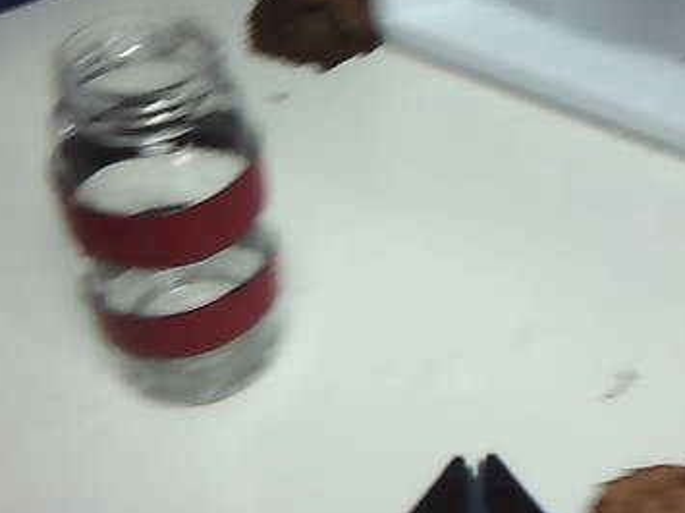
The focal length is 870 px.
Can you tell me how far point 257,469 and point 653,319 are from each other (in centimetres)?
16.9

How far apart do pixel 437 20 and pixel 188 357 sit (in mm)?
268

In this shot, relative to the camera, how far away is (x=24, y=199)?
419 mm

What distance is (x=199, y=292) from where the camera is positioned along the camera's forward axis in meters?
0.292

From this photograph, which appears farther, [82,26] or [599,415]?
[82,26]

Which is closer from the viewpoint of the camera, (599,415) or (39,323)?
(599,415)

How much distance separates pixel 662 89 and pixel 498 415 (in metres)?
0.212

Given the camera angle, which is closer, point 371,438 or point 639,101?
point 371,438

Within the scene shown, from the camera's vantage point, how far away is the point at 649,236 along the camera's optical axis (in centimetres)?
38.6

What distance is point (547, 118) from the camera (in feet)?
1.474

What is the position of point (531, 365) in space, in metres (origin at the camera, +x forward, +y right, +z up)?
(0.339, 0.074, -0.043)

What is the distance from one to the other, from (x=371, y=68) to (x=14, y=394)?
25.0 cm

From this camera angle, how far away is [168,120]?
261mm

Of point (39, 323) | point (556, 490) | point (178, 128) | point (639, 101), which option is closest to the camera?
point (178, 128)

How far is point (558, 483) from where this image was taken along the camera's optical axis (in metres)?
0.303

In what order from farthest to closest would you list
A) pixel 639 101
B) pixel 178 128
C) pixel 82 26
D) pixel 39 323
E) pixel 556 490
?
pixel 82 26 → pixel 639 101 → pixel 39 323 → pixel 556 490 → pixel 178 128

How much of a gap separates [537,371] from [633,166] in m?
0.140

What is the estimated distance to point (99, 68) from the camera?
10.10 inches

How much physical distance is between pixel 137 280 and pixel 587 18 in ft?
1.010

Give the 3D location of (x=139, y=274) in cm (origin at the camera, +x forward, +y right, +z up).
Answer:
(28.3, -6.2, -0.6)

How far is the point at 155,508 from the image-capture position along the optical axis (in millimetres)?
306

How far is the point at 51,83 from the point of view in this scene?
48.4cm

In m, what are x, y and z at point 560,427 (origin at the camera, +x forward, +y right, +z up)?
(0.319, 0.080, -0.063)
